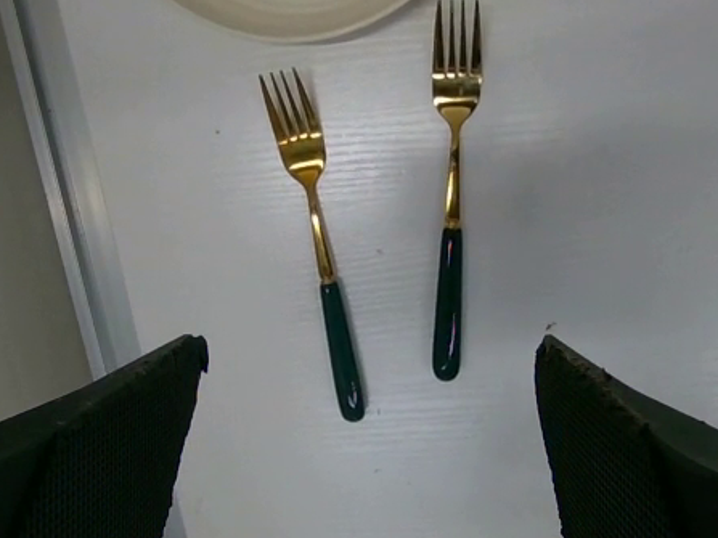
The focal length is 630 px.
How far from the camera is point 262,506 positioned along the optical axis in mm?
384

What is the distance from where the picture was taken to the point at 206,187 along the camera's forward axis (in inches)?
13.59

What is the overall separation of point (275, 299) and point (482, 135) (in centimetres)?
14.2

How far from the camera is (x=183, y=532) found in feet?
1.327

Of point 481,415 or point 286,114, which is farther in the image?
point 481,415

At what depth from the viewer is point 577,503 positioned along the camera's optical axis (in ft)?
0.372

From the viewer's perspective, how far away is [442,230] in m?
0.328

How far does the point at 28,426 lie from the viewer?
9.4 cm

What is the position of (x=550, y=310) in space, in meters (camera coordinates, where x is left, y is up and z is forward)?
(-0.101, -0.022, 0.328)

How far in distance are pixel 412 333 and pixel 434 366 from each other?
0.072 feet

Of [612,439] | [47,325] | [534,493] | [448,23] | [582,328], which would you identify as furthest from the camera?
[47,325]

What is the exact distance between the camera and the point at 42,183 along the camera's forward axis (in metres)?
0.401

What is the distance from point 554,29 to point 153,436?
26.4 cm

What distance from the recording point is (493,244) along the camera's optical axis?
12.81 inches

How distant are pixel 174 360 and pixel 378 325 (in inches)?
8.46

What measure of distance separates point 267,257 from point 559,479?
245mm

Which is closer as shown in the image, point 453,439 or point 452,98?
point 452,98

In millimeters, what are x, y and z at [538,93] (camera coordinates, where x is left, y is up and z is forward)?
(-88, 86, 306)

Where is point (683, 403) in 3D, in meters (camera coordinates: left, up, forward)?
(-0.173, -0.072, 0.326)

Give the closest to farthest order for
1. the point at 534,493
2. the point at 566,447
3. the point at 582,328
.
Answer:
the point at 566,447
the point at 582,328
the point at 534,493

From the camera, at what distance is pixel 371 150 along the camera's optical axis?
1.069 feet

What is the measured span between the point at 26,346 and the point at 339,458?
19.3cm
